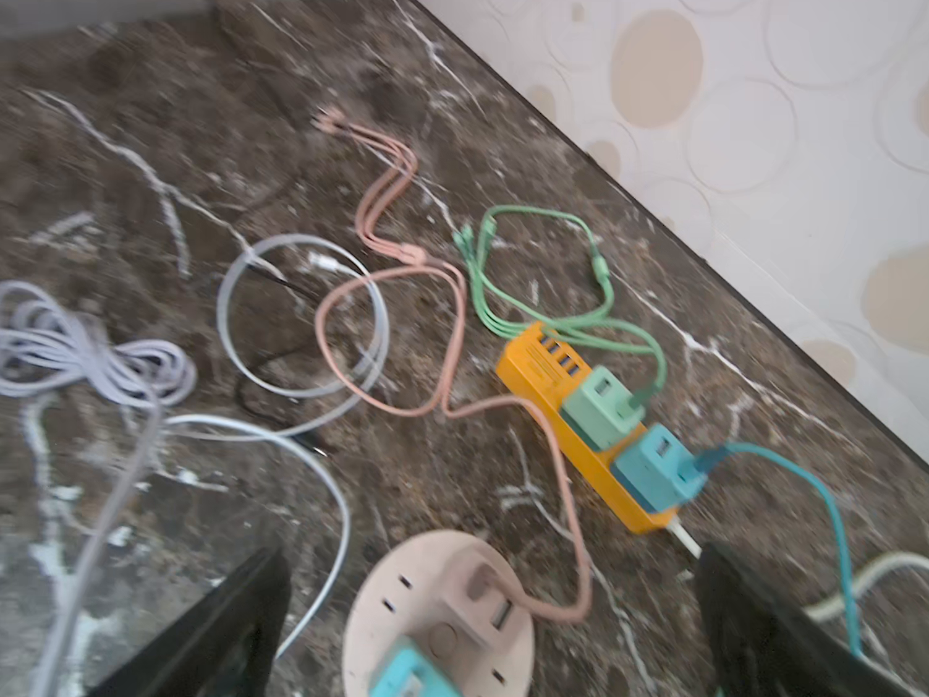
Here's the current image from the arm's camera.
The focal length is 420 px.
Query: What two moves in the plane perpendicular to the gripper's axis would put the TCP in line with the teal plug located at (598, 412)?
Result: 0.069 m to the right and 0.074 m down
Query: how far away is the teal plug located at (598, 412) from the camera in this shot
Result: 0.260 m
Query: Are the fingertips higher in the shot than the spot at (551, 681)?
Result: yes
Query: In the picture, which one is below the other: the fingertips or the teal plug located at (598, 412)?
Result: the fingertips
